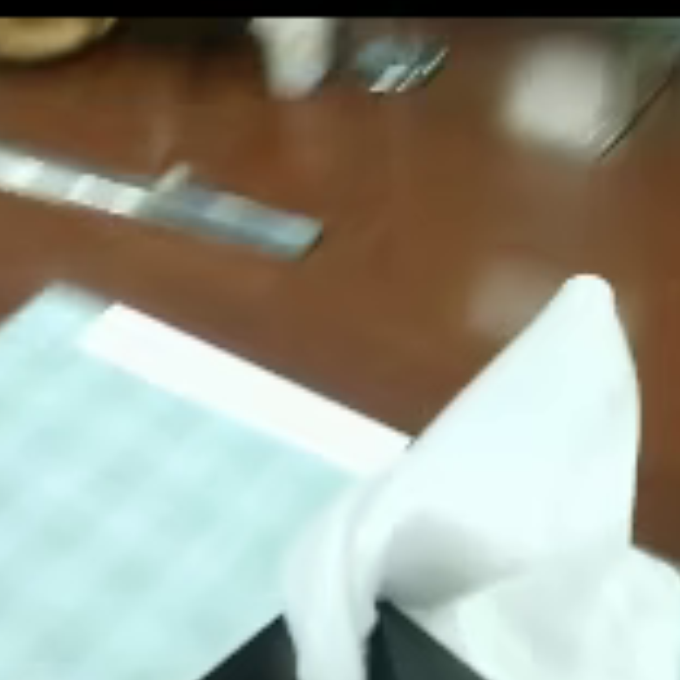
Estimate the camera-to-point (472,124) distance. Approx. 114 cm
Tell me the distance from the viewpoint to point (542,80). Approx. 118 cm
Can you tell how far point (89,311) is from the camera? Approx. 96 cm
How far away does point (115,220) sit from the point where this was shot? Approx. 107 cm
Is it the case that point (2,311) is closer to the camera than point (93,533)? Nope
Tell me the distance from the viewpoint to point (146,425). Approx. 85 cm
